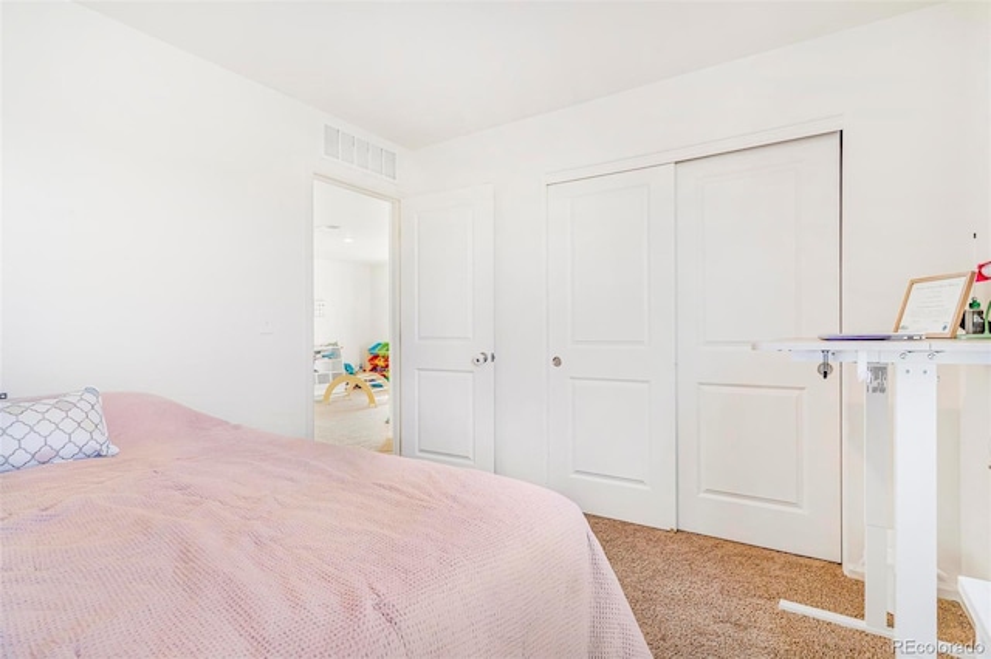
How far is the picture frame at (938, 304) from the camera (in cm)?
160.6
